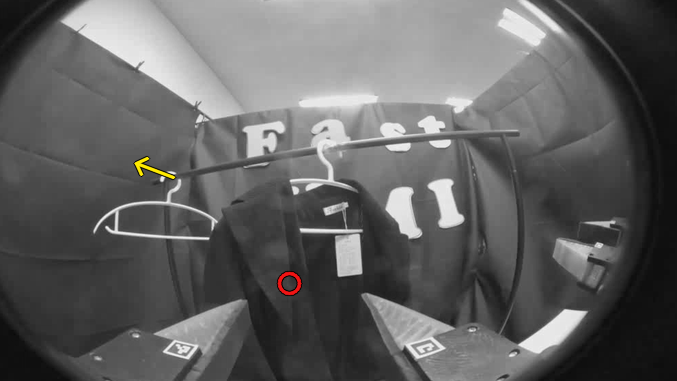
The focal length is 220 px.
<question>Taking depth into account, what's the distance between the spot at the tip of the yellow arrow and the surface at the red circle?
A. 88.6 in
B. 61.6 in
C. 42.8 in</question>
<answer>C</answer>
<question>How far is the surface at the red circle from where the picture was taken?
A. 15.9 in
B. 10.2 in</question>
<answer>B</answer>
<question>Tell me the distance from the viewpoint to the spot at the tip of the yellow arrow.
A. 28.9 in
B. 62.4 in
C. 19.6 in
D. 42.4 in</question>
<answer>A</answer>
